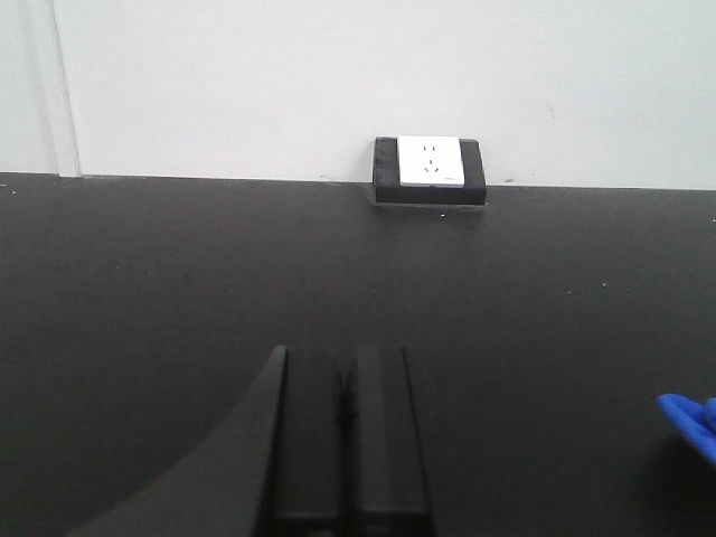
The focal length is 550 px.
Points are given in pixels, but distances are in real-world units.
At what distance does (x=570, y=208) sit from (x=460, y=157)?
160 mm

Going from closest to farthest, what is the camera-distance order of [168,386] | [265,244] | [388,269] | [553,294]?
[168,386] → [553,294] → [388,269] → [265,244]

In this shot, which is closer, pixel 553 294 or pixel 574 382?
pixel 574 382

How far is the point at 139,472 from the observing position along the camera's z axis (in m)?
0.32

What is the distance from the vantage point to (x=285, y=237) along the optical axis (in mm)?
629

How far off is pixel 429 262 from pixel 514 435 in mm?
250

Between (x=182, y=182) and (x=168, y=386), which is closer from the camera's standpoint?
(x=168, y=386)

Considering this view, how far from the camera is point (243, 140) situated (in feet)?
2.60

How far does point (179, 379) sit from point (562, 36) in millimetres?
646

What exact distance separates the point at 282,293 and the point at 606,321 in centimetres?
28.8

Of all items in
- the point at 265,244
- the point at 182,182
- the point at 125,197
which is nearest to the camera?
the point at 265,244

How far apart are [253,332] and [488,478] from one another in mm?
213

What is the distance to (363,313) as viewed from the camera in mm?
484

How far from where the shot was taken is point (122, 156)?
803 mm

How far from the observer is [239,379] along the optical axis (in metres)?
0.40

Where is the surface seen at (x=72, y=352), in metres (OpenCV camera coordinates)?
(-0.207, 0.083, 0.420)

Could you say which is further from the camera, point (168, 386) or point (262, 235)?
point (262, 235)

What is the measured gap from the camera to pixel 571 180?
2.696 ft

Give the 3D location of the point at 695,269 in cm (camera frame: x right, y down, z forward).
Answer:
(36.6, 2.7, 58.8)

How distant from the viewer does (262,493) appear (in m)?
0.07

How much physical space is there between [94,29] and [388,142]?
41.8 cm

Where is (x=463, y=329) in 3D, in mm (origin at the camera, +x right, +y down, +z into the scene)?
(98, 72, 466)

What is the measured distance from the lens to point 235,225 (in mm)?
656
